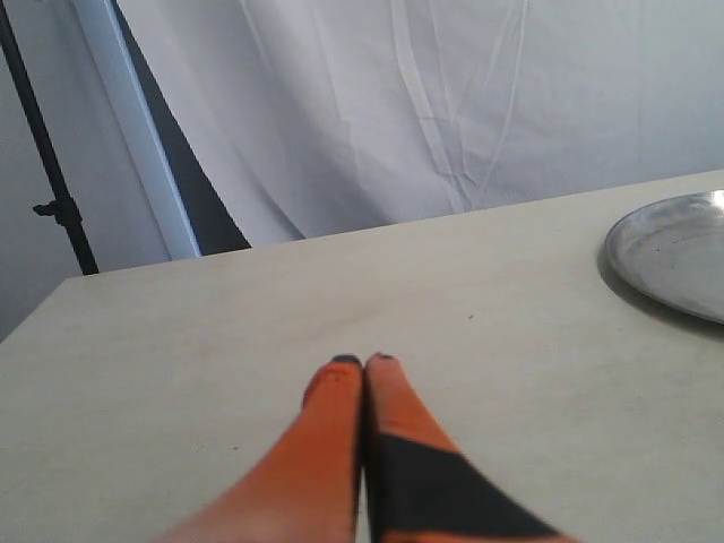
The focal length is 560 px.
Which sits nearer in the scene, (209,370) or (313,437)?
(313,437)

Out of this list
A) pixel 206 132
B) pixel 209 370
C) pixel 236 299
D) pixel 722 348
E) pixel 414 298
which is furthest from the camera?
pixel 206 132

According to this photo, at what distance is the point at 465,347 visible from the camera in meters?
0.444

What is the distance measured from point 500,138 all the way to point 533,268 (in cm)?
29.4

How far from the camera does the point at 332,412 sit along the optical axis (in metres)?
0.090

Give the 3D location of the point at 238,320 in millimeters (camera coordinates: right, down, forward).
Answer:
(-121, 73, 549)

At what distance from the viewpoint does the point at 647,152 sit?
30.54 inches

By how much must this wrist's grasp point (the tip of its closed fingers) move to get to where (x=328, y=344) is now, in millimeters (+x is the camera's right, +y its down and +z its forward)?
(-29, 53, 363)

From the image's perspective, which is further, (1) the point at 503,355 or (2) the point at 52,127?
(2) the point at 52,127

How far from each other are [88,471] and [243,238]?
0.478 metres

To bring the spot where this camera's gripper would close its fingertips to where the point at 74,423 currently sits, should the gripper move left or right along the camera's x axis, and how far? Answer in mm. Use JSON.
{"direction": "left", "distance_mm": 230}

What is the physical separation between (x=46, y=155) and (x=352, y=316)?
0.478 meters

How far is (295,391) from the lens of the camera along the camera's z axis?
432 mm

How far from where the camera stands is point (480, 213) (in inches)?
26.53

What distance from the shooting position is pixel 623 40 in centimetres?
71.6

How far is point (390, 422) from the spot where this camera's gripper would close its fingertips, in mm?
33

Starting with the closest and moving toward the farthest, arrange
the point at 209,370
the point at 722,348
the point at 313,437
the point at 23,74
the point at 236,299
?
1. the point at 313,437
2. the point at 722,348
3. the point at 209,370
4. the point at 236,299
5. the point at 23,74

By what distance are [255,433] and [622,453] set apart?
239mm

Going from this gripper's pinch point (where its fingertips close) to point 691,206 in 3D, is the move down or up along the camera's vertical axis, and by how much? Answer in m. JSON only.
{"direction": "up", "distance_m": 0.073}

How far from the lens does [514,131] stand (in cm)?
76.8

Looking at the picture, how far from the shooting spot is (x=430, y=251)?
60.6 centimetres

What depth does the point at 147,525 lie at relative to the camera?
0.345 meters

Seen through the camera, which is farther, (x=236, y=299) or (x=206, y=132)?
(x=206, y=132)

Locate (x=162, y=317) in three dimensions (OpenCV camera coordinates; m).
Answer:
(-0.207, 0.074, 0.585)

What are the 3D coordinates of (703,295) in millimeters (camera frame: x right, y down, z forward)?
(273, 39, 448)

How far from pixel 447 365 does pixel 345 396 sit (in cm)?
34.5

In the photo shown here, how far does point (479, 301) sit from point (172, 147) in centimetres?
53.3
